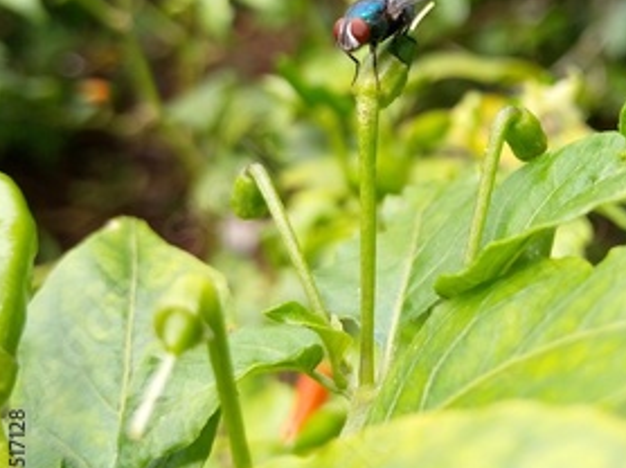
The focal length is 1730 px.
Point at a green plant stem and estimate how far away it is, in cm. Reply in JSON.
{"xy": [368, 228], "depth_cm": 12.6}
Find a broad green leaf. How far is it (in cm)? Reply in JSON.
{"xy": [104, 397], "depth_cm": 14.1}
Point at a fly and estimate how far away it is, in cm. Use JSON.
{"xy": [381, 21], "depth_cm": 13.0}
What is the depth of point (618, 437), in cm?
9.1
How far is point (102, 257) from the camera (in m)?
0.15
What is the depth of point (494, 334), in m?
0.12
